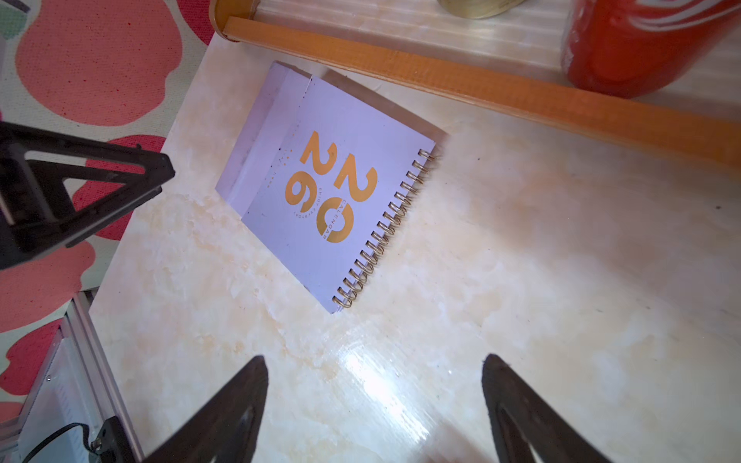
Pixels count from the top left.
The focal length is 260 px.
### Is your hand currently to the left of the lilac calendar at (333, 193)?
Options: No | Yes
No

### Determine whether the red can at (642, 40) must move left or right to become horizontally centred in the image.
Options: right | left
left

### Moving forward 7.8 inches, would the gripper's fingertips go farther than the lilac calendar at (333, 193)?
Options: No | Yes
Yes

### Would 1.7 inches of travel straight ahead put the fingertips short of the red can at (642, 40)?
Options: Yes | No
Yes

